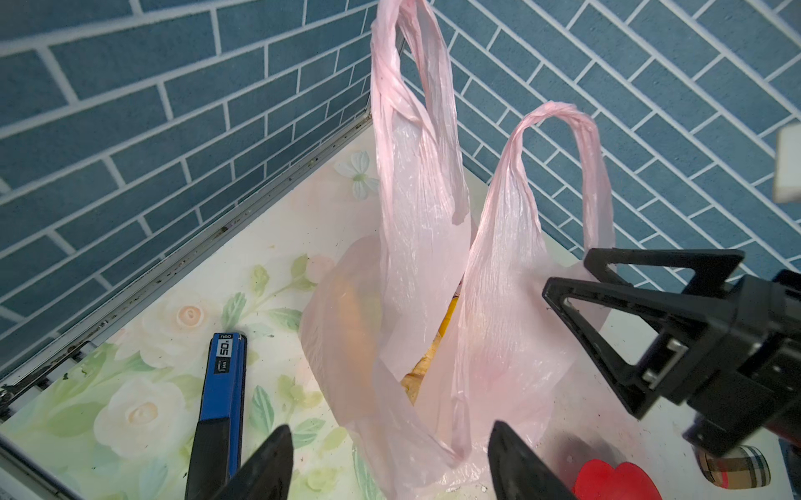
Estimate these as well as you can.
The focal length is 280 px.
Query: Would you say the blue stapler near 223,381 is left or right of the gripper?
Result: left
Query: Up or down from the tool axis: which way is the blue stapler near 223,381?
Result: down
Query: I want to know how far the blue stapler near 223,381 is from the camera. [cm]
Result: 27.7
